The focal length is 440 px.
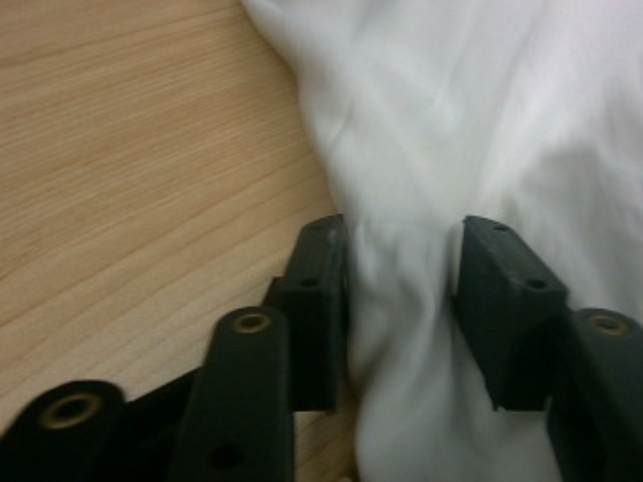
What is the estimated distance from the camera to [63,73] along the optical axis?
0.167 m

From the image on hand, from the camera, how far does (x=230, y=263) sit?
12.2 centimetres

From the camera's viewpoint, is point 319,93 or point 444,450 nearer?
point 444,450

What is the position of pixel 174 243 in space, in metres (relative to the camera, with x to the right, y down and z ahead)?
(-0.041, 0.001, 0.127)

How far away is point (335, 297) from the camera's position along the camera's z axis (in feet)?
0.256

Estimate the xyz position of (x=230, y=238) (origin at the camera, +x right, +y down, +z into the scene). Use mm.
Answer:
(-25, -1, 126)

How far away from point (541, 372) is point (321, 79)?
0.361 ft

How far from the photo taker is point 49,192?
13.9 cm

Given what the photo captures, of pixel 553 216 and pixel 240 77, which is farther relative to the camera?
pixel 240 77

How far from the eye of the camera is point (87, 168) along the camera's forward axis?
0.468 ft

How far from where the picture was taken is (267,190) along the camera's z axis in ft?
0.440

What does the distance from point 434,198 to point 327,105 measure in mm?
46

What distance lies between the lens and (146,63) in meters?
0.168

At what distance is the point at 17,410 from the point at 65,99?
105mm

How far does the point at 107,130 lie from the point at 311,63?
71 mm

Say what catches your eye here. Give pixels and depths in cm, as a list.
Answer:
- white cloth (591,128): 13.6 cm

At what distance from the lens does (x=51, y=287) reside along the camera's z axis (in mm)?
122

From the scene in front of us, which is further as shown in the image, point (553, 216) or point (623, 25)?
point (623, 25)
